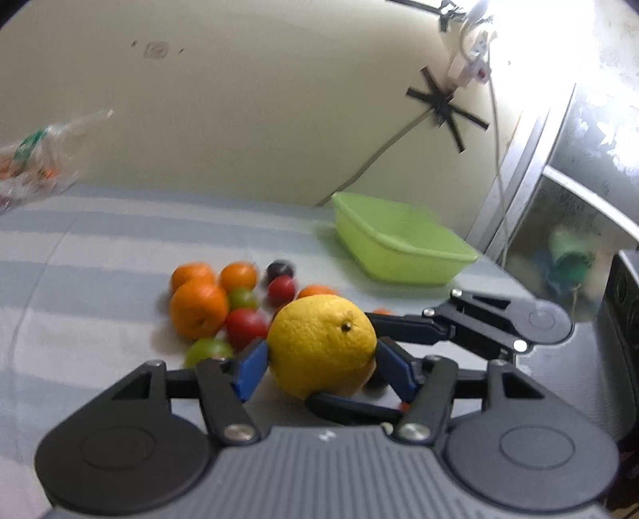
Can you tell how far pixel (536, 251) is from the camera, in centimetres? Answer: 58.9 cm
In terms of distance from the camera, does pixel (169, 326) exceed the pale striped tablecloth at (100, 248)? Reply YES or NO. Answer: NO
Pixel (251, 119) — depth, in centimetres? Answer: 39.8 cm
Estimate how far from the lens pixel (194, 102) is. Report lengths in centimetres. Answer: 34.9 cm
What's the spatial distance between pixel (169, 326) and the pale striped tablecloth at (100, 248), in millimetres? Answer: 134 mm
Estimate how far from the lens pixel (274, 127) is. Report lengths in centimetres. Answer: 41.8 cm
